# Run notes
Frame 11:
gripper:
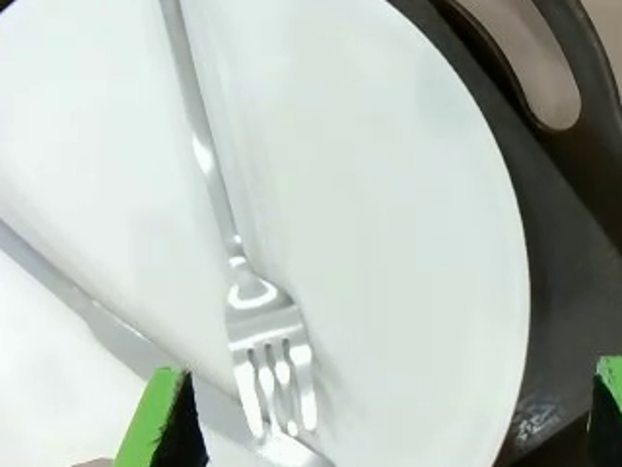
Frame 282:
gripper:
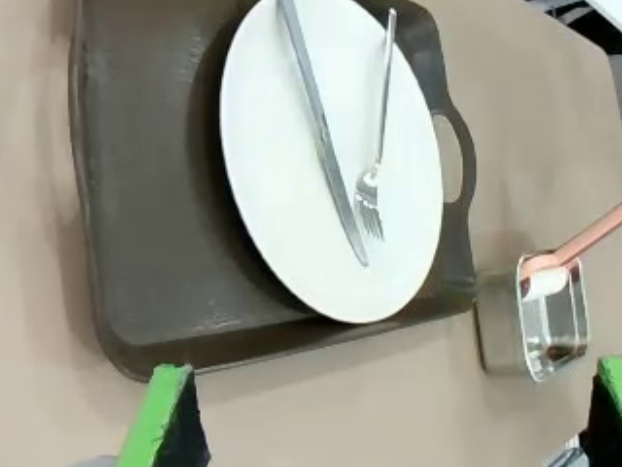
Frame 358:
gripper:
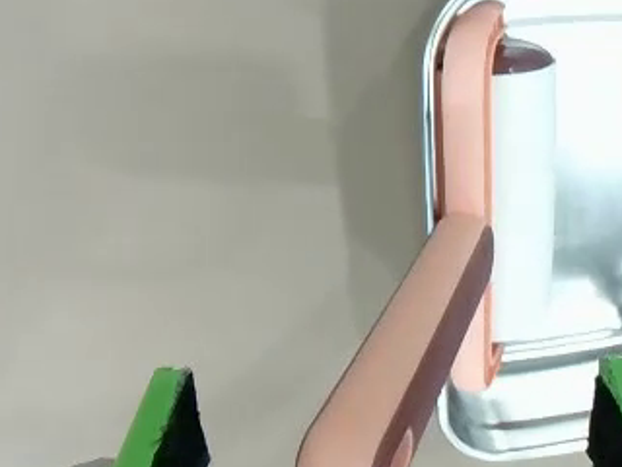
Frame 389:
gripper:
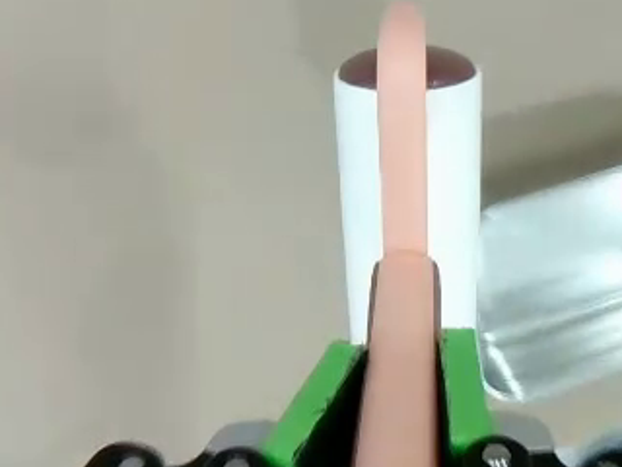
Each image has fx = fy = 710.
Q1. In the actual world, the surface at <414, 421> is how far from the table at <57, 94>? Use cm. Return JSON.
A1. {"estimate_cm": 28.4}

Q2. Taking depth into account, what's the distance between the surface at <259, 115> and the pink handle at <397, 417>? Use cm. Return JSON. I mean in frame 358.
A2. {"estimate_cm": 15.1}

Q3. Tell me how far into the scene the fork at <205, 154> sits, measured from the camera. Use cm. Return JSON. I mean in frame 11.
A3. {"estimate_cm": 24.1}

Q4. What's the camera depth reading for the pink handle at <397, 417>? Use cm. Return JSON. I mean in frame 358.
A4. {"estimate_cm": 13.9}

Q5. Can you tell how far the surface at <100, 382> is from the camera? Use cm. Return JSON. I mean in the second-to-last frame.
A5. {"estimate_cm": 31.5}

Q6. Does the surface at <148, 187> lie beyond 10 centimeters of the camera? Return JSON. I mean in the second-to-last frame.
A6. {"estimate": true}

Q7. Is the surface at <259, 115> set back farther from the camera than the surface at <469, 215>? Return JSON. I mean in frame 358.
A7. {"estimate": true}

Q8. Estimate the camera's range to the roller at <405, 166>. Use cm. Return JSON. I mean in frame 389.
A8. {"estimate_cm": 17.7}

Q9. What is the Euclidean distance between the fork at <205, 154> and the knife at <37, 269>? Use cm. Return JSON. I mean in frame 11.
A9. {"estimate_cm": 8.1}

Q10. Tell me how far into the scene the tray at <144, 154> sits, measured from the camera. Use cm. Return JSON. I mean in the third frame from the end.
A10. {"estimate_cm": 40.9}

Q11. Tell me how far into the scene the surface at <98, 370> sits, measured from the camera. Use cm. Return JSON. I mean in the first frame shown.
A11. {"estimate_cm": 25.5}

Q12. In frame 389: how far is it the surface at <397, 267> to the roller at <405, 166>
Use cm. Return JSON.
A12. {"estimate_cm": 2.6}

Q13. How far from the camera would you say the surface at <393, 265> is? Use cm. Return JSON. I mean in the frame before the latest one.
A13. {"estimate_cm": 28.9}

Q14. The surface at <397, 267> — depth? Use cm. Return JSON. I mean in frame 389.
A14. {"estimate_cm": 17.7}

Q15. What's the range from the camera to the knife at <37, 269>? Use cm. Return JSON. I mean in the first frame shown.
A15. {"estimate_cm": 25.6}

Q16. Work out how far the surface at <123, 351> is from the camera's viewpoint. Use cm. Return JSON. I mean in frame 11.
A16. {"estimate_cm": 25.1}

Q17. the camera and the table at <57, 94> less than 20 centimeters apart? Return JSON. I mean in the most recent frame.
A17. {"estimate": false}

